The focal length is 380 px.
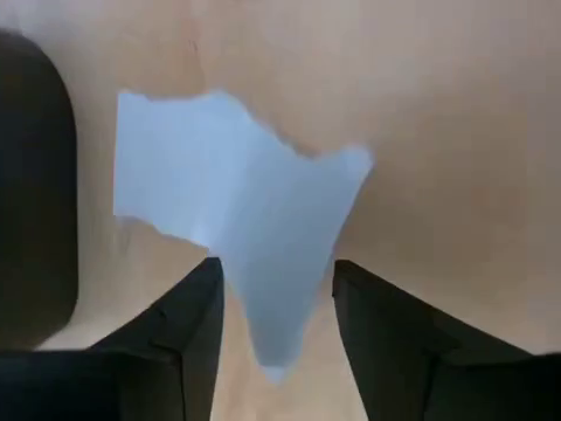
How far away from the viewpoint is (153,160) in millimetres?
143

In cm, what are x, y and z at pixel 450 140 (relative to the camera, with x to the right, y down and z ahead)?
(4.6, -1.9, 10.6)

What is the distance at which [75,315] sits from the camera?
17.6cm

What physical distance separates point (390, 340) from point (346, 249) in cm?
4.8

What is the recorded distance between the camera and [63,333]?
0.597 feet

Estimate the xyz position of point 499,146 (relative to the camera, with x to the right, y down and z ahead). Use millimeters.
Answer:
(56, -16, 103)

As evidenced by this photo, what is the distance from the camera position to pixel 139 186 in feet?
0.484

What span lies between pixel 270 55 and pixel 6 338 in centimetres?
14.3

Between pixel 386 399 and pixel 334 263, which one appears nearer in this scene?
pixel 386 399

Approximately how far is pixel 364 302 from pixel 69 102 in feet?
0.477

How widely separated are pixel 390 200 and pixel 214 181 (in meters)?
0.060

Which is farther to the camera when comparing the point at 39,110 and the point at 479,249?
the point at 39,110

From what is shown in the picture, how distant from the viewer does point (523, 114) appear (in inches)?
3.92

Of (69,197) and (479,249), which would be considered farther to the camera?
(69,197)

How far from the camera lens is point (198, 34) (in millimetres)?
128

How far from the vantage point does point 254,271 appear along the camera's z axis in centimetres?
13.4

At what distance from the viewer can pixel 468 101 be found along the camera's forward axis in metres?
0.104

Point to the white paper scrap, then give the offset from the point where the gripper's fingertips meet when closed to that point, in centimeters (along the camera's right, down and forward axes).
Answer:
(236, 216), offset (-1.7, -1.8, 2.3)
